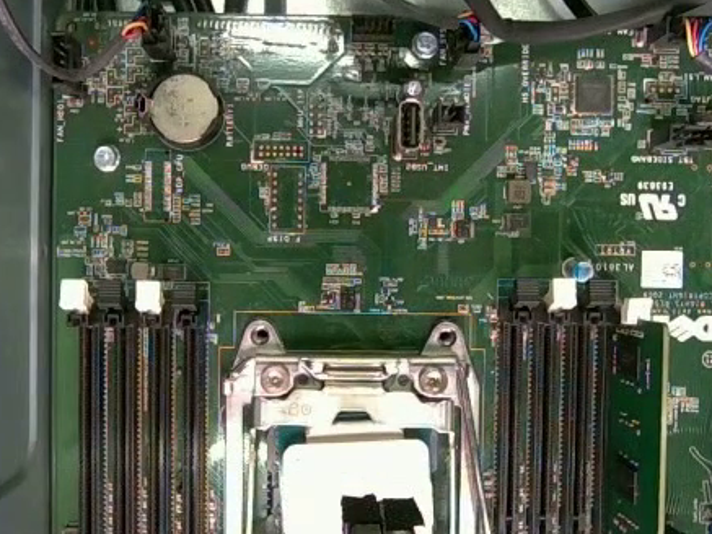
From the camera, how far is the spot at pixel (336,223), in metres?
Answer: Looking through the camera, the spot at pixel (336,223) is about 0.194 m away.
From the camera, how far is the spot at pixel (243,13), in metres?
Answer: Looking through the camera, the spot at pixel (243,13) is about 0.192 m away.
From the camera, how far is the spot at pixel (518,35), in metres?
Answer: Looking through the camera, the spot at pixel (518,35) is about 0.184 m away.
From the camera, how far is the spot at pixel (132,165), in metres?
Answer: Looking through the camera, the spot at pixel (132,165) is about 0.191 m away.
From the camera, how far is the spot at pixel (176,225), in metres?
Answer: Looking through the camera, the spot at pixel (176,225) is about 0.191 m away.
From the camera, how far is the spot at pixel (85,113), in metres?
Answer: Looking through the camera, the spot at pixel (85,113) is about 0.190 m away.
